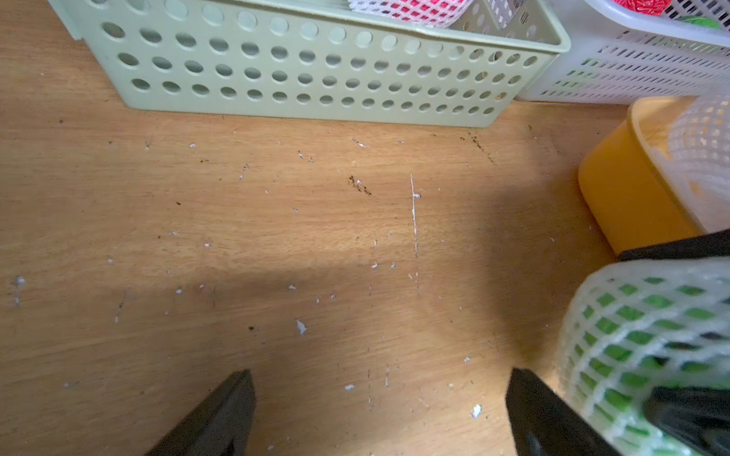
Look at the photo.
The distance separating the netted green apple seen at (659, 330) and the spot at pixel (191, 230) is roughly 0.214 m.
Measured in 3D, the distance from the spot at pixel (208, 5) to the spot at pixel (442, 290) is 0.190 m.
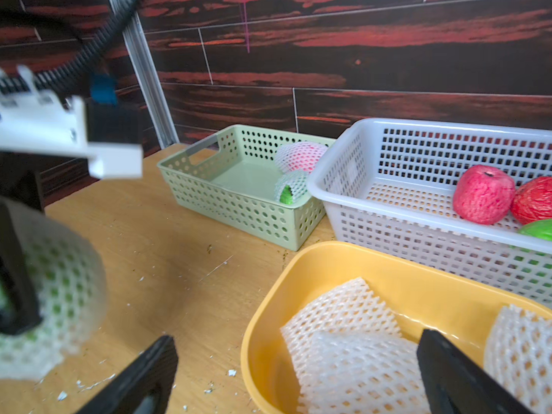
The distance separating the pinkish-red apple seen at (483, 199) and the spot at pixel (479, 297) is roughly 0.163 m.
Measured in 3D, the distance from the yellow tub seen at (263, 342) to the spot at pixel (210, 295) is 0.127 m.
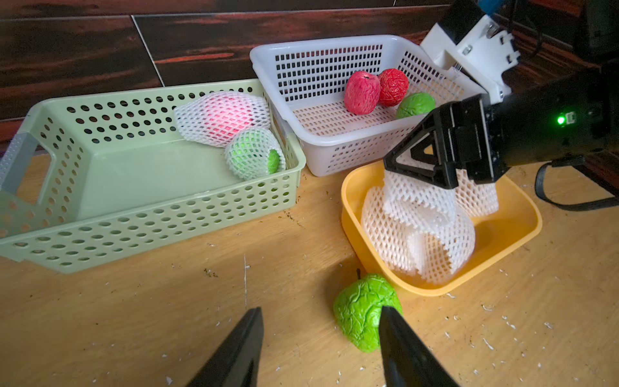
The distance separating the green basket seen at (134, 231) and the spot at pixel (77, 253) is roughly 0.057 m.
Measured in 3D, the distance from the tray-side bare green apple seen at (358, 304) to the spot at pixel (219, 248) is 0.181 m.
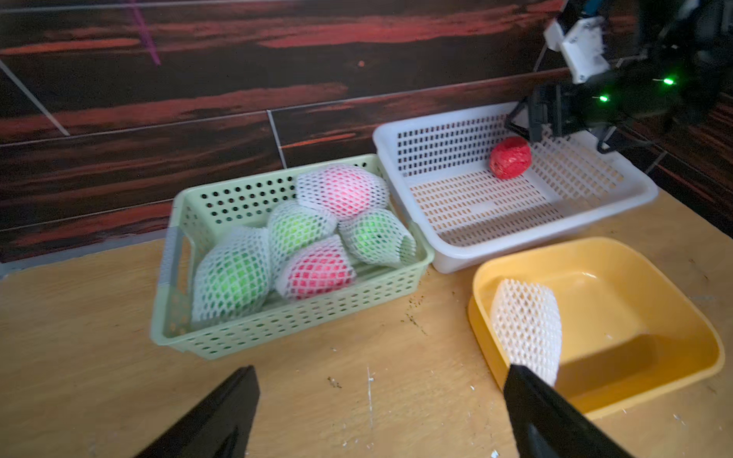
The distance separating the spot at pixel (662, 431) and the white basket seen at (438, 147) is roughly 0.438 m.
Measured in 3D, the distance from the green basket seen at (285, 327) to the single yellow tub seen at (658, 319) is 0.449 m.
